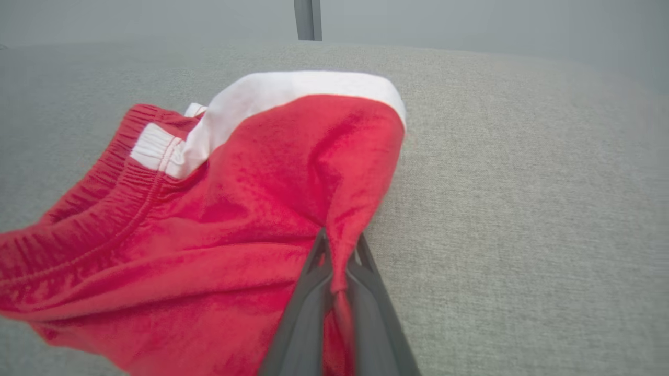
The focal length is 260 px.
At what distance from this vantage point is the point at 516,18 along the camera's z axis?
1.559 ft

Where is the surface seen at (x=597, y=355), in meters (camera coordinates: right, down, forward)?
(0.116, 0.064, 0.108)

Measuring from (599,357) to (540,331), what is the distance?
1.05 inches

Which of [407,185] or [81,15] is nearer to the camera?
[407,185]

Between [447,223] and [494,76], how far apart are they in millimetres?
196

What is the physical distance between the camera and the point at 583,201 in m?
0.155

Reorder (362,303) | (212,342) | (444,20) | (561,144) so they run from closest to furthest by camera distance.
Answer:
1. (362,303)
2. (212,342)
3. (561,144)
4. (444,20)

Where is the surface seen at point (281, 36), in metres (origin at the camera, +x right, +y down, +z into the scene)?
(-0.122, -0.402, 0.594)

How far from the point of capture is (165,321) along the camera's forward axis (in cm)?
10.1

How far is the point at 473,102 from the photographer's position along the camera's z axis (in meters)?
0.216

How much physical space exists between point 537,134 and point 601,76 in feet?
0.561

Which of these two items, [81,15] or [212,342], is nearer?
[212,342]

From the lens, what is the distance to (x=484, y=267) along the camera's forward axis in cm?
13.0

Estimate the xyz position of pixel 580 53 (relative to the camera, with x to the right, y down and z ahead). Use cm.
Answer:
(49.5, -31.5, 49.2)

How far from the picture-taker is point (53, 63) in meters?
0.283

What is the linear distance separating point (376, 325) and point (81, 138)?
25.1cm

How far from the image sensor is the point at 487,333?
114 mm

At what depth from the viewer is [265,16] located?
570mm

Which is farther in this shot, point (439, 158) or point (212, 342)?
point (439, 158)

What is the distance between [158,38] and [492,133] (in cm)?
40.2

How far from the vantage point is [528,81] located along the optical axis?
244 millimetres

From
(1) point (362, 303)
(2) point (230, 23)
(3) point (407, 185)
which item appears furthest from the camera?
(2) point (230, 23)
